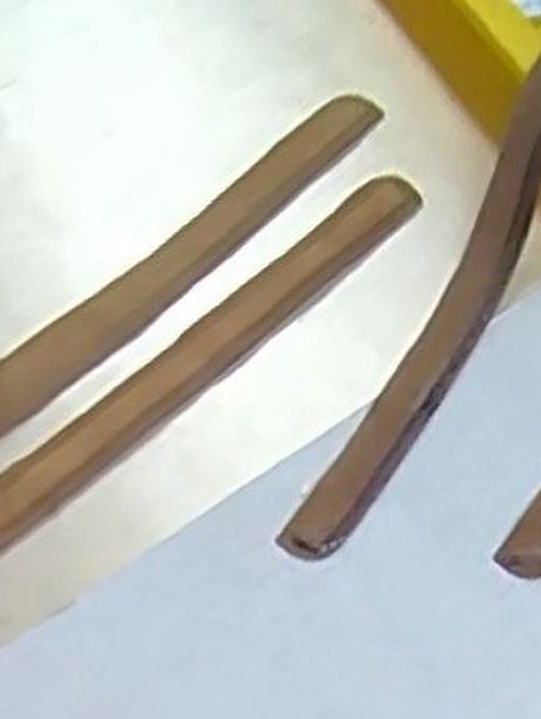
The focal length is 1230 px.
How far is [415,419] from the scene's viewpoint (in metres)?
0.385

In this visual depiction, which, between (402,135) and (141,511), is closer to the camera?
(141,511)

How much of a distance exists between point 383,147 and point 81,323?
0.405 ft

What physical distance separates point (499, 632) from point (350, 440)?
77 millimetres

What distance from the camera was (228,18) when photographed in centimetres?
47.7

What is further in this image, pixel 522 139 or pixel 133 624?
pixel 522 139

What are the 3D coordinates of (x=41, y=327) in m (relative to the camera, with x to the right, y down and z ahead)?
(-0.073, -0.009, 0.407)

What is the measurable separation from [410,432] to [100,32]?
0.659 ft

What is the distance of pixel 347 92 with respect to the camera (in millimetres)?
452

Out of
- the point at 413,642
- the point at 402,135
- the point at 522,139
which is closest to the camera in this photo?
the point at 413,642

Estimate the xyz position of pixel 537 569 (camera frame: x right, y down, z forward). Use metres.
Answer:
(0.079, 0.062, 0.356)

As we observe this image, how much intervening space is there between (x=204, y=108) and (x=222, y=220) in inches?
1.98

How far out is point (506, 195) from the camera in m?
0.405

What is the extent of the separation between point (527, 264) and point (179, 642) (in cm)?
17.0

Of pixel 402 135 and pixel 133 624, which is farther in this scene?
pixel 402 135

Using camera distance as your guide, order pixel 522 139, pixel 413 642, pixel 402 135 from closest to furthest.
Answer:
pixel 413 642 < pixel 522 139 < pixel 402 135

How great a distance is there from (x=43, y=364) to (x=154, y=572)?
0.260ft

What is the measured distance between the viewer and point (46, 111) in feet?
1.517

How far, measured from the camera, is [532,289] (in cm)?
41.0

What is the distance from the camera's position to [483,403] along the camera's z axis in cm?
38.6

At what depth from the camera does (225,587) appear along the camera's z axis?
363mm

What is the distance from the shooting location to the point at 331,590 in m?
0.361

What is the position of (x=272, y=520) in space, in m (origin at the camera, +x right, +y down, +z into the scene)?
(0.001, 0.049, 0.372)
